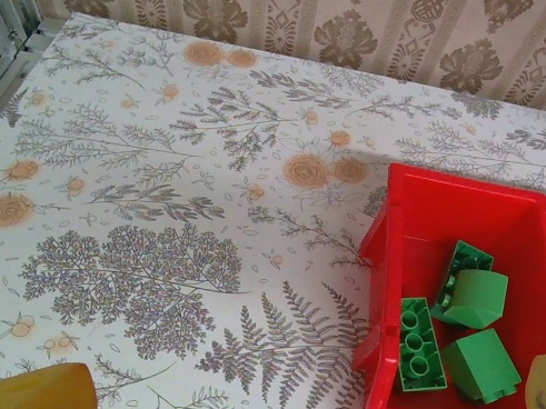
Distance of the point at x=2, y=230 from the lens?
33.8 centimeters
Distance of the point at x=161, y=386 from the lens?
28.5 centimeters
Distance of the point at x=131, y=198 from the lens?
36.4 centimeters
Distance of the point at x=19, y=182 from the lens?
36.2 centimeters
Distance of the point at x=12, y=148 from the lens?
38.1 centimeters
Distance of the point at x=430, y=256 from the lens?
35.3 centimeters
